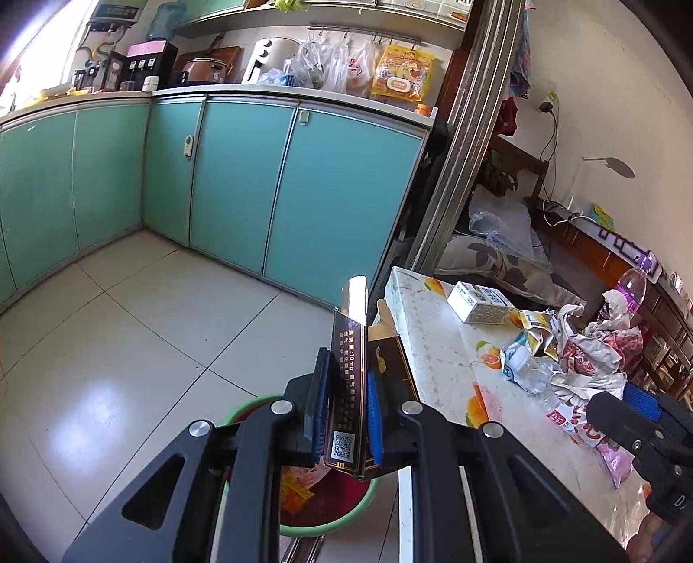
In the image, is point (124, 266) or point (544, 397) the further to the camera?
point (124, 266)

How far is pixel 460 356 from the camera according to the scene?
0.29 m

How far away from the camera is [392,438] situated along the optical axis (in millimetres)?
69

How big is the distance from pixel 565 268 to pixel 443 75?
119.7 centimetres

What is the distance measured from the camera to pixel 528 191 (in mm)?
1019

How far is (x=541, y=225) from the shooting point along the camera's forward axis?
0.91m

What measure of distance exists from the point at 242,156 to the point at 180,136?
0.36 meters

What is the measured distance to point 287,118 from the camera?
0.72 meters

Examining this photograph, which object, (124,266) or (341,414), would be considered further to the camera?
(124,266)

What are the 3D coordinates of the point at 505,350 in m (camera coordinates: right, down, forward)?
(0.199, 0.074, 0.287)

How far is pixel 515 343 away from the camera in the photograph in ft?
0.95

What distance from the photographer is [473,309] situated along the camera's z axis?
1.121 ft

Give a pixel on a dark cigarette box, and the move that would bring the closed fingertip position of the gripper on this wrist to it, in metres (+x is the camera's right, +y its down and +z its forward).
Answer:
(346,389), offset (0.000, 0.005, -0.027)

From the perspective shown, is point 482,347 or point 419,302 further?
point 419,302

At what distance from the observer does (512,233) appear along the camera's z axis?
72.9 centimetres

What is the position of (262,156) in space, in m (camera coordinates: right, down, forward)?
(-0.294, -0.468, 0.804)

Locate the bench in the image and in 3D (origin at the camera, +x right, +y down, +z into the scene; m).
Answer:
(437, 342), at (0.107, 0.060, 0.300)

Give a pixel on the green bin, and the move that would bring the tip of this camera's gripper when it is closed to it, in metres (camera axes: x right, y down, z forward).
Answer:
(346,515), offset (0.000, 0.260, 0.129)

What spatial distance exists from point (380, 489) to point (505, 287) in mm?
687

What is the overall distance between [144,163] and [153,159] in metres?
0.09
